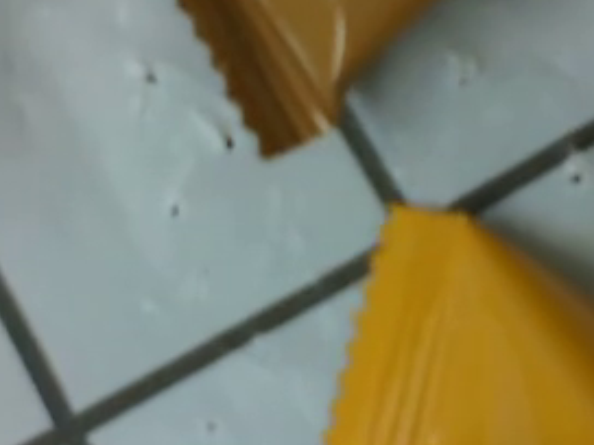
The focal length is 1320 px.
> Farther one, the surface at (x=287, y=171) or the surface at (x=549, y=406)?
the surface at (x=287, y=171)
> Quick one: depth of the surface at (x=361, y=275)? [cm]
13.5 cm
> What's the as-the-crow-flies distance from the surface at (x=287, y=171) to the surface at (x=361, y=275)? [cm]
1.3 cm
> 8 cm: is the surface at (x=461, y=81) farther than that from the camera?
yes
> Let me know the depth of the surface at (x=416, y=389). [cm]
12.1 cm
> what depth is the surface at (x=263, y=273) at
[cm]
13.6 cm
> How far does the surface at (x=116, y=46) lie from the point of view of this shot? [cm]
13.9 cm
